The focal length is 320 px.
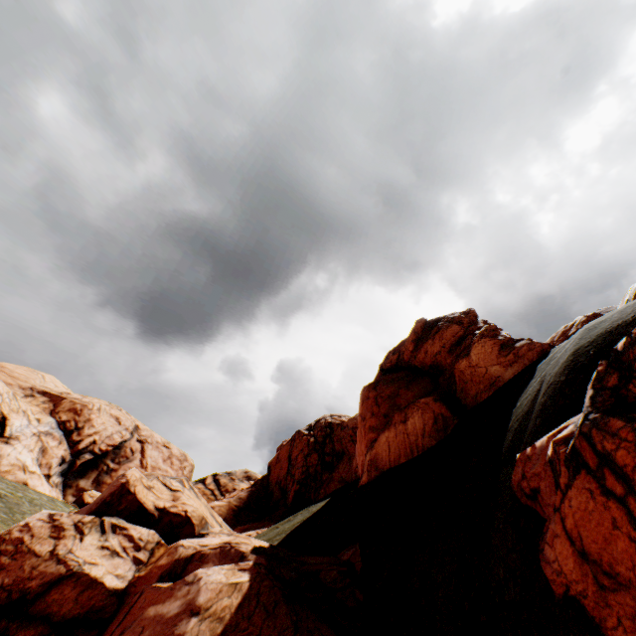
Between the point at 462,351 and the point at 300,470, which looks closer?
the point at 462,351

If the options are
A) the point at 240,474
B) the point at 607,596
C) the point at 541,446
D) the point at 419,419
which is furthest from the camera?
the point at 240,474

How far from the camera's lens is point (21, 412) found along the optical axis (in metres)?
42.3

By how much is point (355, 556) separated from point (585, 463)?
30.7ft

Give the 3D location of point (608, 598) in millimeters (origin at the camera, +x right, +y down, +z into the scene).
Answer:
(3831, 3700, 4191)

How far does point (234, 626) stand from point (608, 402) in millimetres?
9416

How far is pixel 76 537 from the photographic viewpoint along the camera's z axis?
12.1 m

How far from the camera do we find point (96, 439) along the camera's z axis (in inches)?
1957

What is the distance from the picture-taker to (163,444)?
6100cm

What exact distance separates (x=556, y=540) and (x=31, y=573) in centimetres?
1546

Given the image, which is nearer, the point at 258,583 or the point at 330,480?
the point at 258,583

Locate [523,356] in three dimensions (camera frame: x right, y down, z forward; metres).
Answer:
(9.06, 1.69, 14.05)

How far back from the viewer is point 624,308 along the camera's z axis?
7949mm

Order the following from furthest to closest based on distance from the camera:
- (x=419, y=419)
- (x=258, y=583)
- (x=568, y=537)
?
(x=419, y=419), (x=258, y=583), (x=568, y=537)

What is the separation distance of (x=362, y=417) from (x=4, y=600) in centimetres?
1713

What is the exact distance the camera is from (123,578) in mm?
11586

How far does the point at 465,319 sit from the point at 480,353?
409 cm

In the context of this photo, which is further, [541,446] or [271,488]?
[271,488]

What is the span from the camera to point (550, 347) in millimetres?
13430

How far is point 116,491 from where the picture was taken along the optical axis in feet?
49.7

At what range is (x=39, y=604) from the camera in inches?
399

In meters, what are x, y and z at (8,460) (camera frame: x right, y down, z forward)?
(-35.99, 16.58, 36.97)

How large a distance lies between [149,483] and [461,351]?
18.4m
